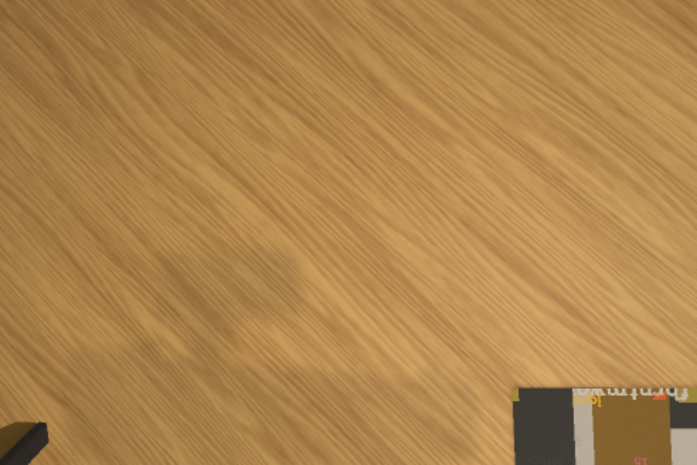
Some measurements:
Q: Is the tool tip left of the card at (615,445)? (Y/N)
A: Y
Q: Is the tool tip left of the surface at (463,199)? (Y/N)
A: Y
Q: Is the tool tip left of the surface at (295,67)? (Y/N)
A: N
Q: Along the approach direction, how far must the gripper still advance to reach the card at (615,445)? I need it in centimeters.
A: I'd say 14.2 centimeters.
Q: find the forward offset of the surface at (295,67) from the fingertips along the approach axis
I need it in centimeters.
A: Roughly 22.9 centimeters.
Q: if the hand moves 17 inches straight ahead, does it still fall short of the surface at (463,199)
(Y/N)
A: N
